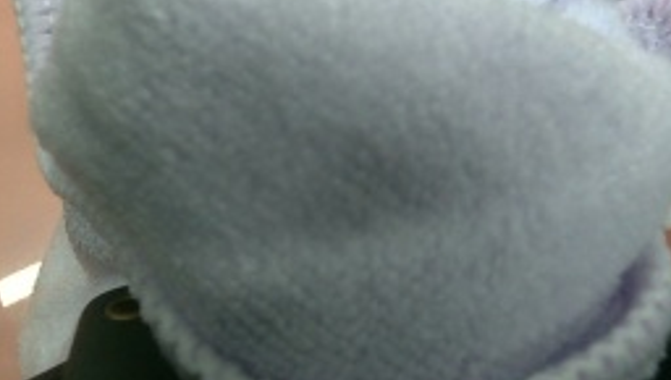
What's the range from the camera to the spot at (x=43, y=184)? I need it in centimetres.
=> About 19.3 centimetres.
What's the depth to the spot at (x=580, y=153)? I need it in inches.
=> About 2.3 inches.
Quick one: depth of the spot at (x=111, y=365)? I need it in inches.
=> About 2.7 inches.
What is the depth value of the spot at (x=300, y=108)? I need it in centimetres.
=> About 5.3 centimetres.
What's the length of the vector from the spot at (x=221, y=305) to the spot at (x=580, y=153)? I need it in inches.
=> About 1.6 inches.
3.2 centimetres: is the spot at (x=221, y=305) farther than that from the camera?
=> Yes.
